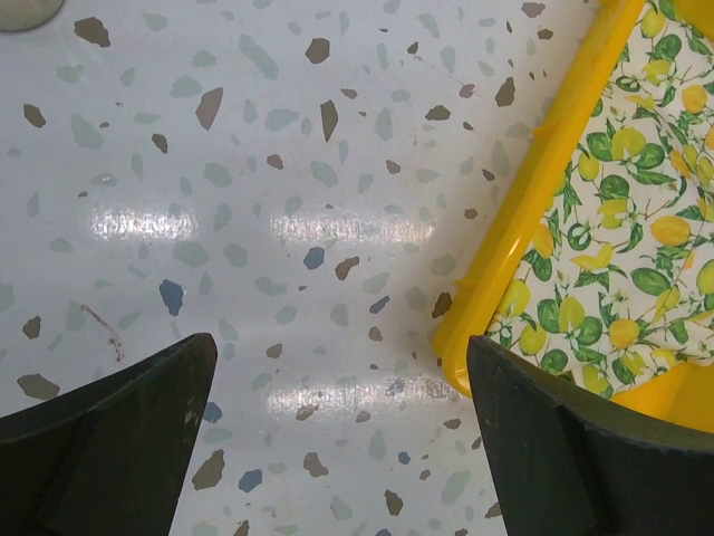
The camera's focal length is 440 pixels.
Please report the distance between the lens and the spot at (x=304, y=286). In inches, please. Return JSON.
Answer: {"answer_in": 11.0}
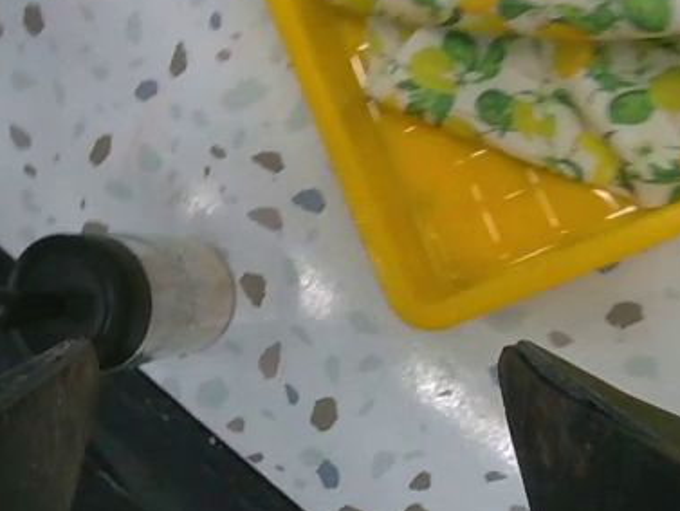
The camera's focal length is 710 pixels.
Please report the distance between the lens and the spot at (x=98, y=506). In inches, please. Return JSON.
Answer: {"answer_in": 16.0}
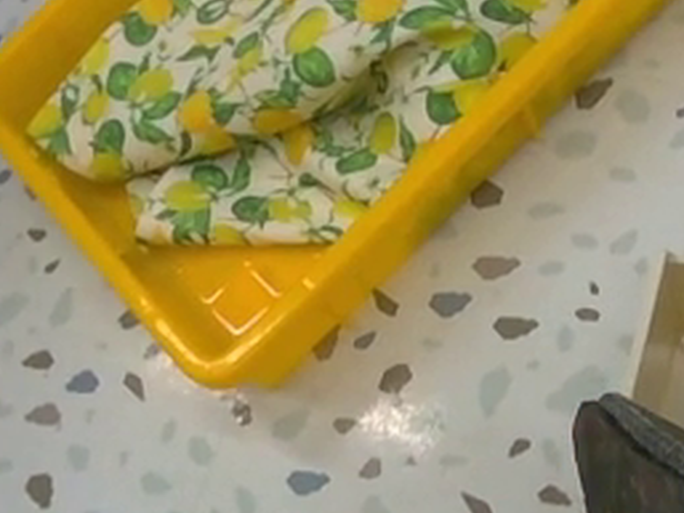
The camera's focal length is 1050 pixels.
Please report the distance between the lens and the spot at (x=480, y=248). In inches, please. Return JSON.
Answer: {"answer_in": 19.1}
